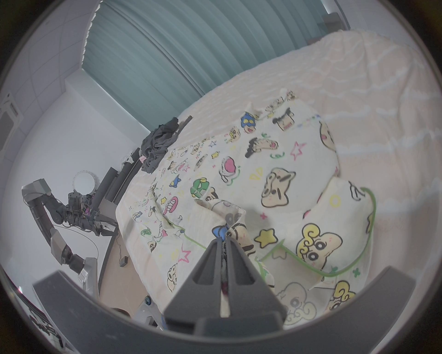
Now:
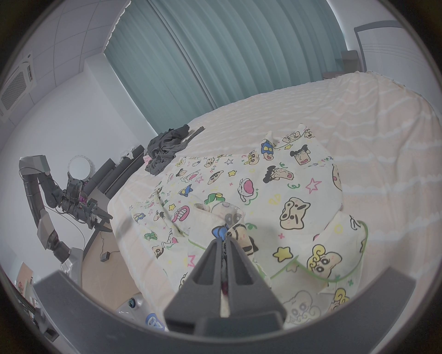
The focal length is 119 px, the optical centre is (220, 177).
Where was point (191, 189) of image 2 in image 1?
[179, 179]
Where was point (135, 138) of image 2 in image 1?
[131, 142]
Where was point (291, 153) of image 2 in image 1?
[274, 120]
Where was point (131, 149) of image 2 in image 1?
[130, 154]
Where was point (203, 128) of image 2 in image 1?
[191, 117]
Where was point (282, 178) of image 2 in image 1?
[264, 148]
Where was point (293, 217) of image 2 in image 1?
[275, 191]
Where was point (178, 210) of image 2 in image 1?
[168, 202]
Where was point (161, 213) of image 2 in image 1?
[154, 207]
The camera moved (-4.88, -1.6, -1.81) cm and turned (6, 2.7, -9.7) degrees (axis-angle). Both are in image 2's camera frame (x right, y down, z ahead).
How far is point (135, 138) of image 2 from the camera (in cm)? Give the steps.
Match in image 1: (131, 142)
Lens distortion: too large to triangulate
Depth ≈ 207.2 cm
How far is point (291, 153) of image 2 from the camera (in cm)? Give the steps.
Match in image 1: (274, 120)
Lens distortion: too large to triangulate
Depth ≈ 24.2 cm
